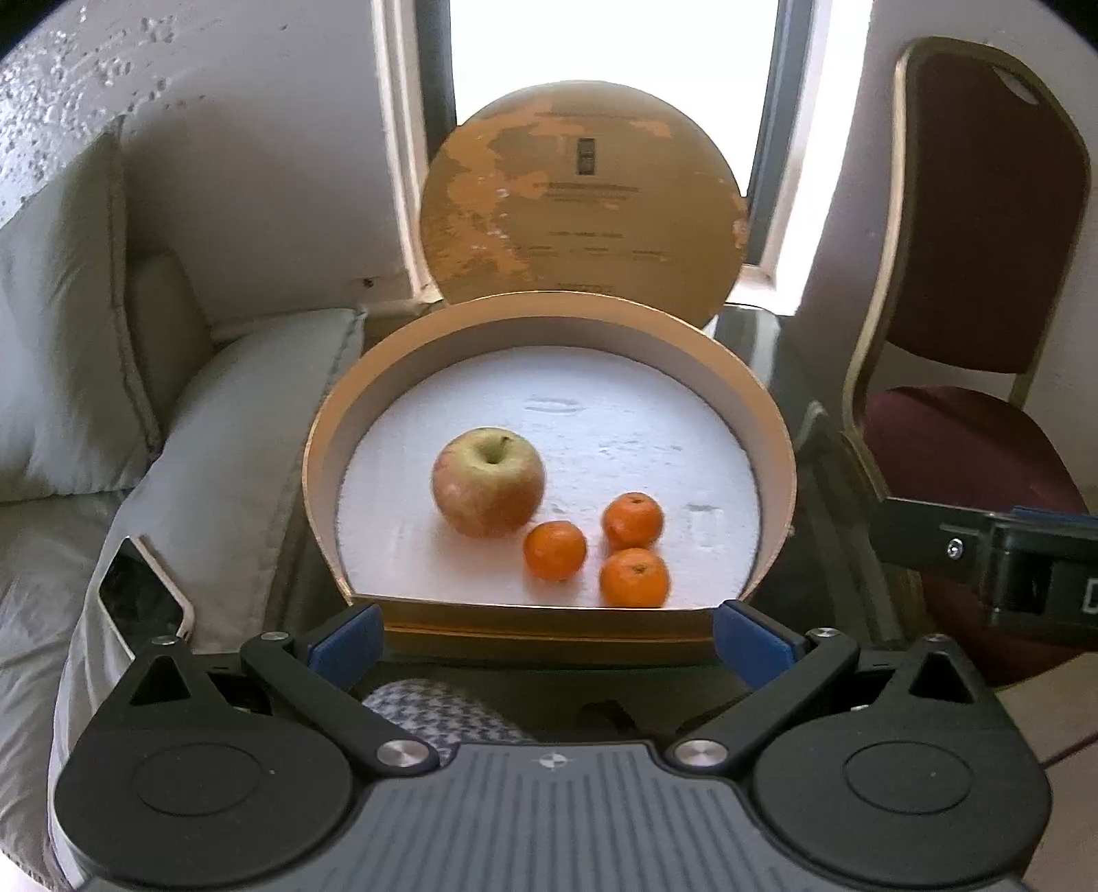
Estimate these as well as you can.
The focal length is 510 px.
Planning a pinch grasp on the yellow-green apple at (486, 475): how wide is it?
=> ~86 millimetres
Which is closer to the camera if you compare the lid at (574, 184) and the yellow-green apple at (486, 475)?
=> the yellow-green apple
